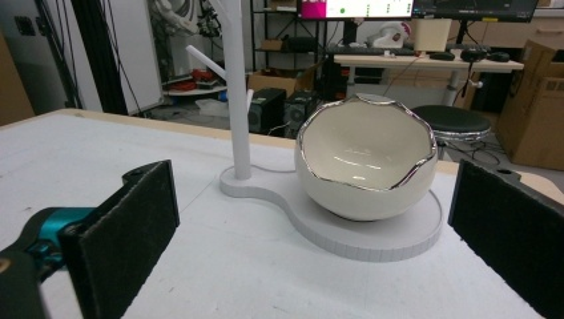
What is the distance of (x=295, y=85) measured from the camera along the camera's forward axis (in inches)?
99.83

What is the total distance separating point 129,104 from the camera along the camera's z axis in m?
2.305

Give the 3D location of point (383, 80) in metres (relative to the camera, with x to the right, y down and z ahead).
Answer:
(0.835, -0.645, 2.371)

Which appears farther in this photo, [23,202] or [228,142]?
[228,142]

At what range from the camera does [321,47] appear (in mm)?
3005

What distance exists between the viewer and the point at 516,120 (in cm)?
174.1

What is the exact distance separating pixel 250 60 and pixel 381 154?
3164 millimetres

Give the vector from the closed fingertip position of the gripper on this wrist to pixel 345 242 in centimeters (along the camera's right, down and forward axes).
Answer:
(4.8, 6.9, 14.9)

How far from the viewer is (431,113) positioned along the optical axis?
1235mm

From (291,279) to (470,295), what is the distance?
14.1cm

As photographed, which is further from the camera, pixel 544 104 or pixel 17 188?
pixel 544 104

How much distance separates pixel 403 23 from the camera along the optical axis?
5.196 ft

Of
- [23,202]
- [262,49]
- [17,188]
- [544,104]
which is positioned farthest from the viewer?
[262,49]

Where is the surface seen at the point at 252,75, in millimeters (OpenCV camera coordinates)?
(-278, -778, 2682)

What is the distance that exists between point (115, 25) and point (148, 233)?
253.5 centimetres

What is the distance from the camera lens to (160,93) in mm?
2648

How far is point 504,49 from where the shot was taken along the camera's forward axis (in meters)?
1.931

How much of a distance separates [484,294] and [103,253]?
10.81 inches

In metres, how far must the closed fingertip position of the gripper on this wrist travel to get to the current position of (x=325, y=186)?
0.142

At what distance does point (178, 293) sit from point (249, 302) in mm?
57

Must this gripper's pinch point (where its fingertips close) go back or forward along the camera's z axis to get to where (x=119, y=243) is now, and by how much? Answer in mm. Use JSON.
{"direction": "back", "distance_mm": 54}

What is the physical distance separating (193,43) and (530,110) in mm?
2789

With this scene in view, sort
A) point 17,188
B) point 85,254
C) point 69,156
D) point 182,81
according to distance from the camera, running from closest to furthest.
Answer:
point 85,254
point 17,188
point 69,156
point 182,81

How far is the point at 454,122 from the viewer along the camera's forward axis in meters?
1.134

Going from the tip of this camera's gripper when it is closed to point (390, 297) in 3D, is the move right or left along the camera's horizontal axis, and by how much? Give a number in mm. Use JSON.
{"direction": "right", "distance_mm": 76}

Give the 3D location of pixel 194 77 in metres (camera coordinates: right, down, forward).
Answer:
(-0.882, -0.822, 2.922)

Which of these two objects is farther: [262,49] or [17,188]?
[262,49]
